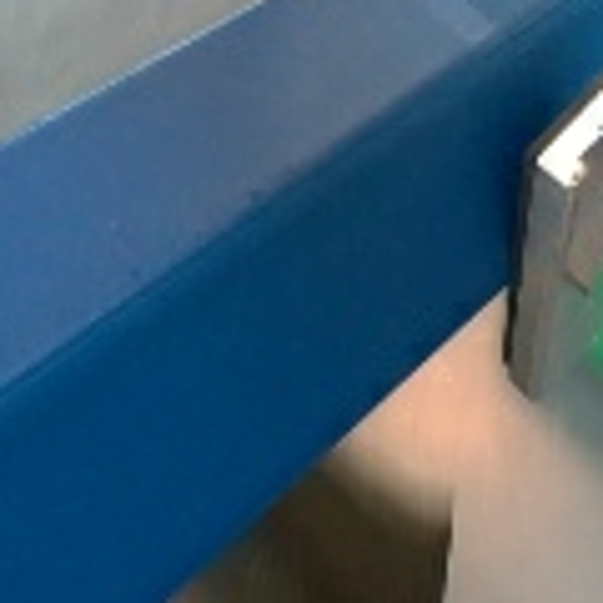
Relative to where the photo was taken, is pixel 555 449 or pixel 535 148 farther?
pixel 555 449

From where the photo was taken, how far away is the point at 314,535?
10.58 inches

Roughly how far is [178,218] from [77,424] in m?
0.023

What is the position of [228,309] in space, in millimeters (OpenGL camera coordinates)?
(-9, -1, -108)

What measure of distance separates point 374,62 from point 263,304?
0.034 metres

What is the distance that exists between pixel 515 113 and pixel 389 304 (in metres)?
0.033

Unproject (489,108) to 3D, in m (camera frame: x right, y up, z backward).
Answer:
(0.031, 0.024, -0.128)

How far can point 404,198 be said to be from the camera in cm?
12.2

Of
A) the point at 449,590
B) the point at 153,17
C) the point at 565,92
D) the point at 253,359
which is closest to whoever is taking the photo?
the point at 253,359

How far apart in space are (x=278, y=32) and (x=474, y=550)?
19.5 cm

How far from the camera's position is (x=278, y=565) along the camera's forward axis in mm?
274

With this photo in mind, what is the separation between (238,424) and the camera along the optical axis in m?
0.116

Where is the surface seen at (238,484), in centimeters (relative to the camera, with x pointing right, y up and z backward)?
(-0.9, -2.1, -12.0)

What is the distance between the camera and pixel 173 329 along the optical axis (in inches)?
4.06

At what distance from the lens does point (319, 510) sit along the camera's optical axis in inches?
10.18

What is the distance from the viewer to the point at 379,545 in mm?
233

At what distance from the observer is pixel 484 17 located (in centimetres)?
12.7

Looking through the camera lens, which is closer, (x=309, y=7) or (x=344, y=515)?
(x=309, y=7)

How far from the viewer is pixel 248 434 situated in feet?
0.387

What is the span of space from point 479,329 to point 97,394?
263 mm

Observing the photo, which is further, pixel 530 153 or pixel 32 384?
pixel 530 153

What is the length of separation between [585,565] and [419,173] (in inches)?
7.62

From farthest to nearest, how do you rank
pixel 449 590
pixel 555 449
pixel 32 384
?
pixel 555 449 > pixel 449 590 > pixel 32 384
